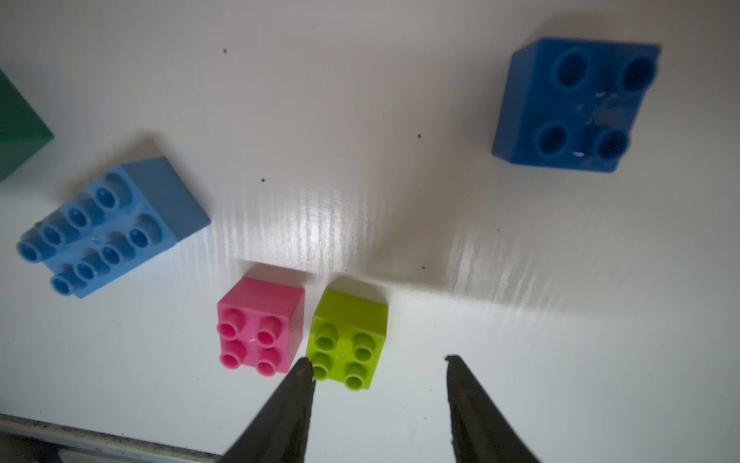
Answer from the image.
Find the gripper displacement, left-right and up-down in the camera view, that aligns it with the pink brick at (260,324). In cm, please. Left by 5.1 centimetres and up by 0.2 centimetres.
Would a 1 centimetre advance of the TCP along its approach vector fall short of the pink brick at (260,324)? Yes.
How long is a straight line from the fingertips to the lime brick at (348,340), in cm? About 2.1 centimetres.
